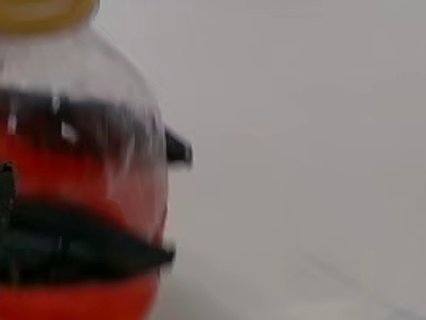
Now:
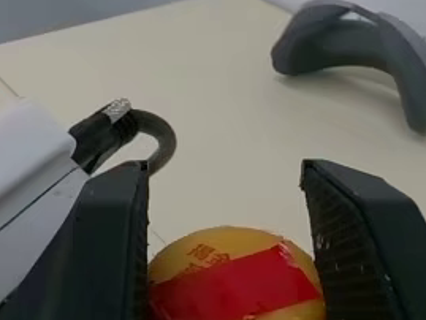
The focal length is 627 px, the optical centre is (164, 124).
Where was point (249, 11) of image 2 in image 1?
out of view
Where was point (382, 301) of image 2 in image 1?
on the gripper
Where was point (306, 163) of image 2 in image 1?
on the gripper
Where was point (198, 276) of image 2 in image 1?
on the gripper
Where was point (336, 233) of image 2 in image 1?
on the gripper
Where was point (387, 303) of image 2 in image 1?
on the gripper
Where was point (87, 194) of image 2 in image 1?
on the gripper
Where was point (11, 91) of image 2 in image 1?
out of view
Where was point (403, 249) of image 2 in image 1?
on the gripper
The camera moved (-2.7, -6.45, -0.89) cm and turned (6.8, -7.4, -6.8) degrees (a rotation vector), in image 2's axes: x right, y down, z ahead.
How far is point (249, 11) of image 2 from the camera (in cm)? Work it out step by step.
Same point in image 1: out of view, so can't triangulate
Estimated depth ≈ 80.3 cm
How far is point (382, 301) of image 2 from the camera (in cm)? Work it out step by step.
Same point in image 1: it moves with the camera, so can't triangulate
Estimated depth ≈ 6.7 cm
